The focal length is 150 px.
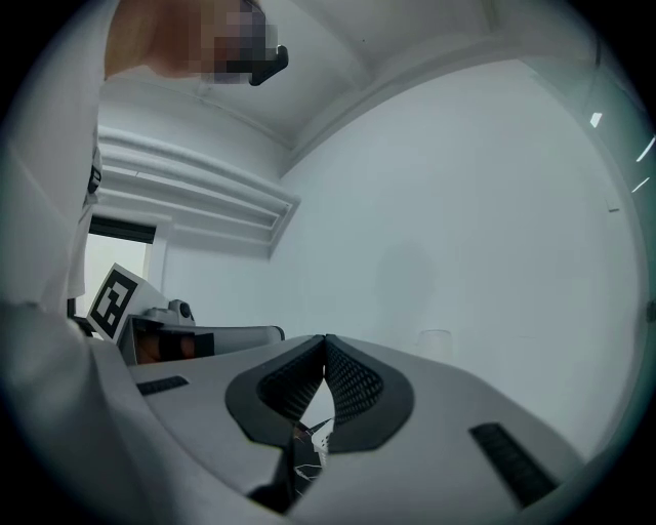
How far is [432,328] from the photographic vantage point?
54.7cm

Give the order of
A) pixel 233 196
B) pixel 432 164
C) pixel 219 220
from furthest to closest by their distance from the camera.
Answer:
pixel 219 220 > pixel 233 196 > pixel 432 164

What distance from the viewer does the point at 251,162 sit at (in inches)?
56.46

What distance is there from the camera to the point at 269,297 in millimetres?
1431

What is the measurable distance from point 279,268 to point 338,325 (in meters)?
0.780

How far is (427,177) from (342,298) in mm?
767

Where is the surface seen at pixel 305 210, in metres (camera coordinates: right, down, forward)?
(-0.188, -0.399, 1.193)

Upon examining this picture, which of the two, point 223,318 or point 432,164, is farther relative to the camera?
point 223,318

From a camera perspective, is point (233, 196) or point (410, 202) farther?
point (233, 196)

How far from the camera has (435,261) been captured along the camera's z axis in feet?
1.893

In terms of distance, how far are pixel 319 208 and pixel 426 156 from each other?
0.752m

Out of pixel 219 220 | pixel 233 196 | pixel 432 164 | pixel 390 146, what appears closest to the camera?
pixel 432 164

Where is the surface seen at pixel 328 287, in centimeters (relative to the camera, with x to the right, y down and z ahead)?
(-0.6, 16.6, 94.6)

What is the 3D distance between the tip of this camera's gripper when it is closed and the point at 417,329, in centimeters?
66.4

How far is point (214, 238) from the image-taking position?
1181 mm

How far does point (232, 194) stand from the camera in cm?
104.9

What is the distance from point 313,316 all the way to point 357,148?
1.184m

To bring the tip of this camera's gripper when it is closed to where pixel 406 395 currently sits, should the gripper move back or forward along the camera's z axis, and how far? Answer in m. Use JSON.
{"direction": "back", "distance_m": 0.065}

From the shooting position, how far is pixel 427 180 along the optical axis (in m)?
0.609

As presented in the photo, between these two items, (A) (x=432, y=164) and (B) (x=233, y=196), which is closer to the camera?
(A) (x=432, y=164)

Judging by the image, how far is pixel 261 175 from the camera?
149.7 centimetres

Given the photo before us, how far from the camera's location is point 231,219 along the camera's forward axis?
1.284m

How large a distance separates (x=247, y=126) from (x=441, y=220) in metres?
2.302

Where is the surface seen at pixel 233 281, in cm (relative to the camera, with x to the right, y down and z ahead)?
(-85.7, 18.4, 124.3)

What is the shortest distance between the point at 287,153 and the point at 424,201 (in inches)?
76.95

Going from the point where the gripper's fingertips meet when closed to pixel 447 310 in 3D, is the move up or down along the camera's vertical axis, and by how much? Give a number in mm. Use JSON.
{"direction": "down", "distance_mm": 146}

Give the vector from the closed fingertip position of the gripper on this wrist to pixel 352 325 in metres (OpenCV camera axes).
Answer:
(0.130, 0.300, 0.695)
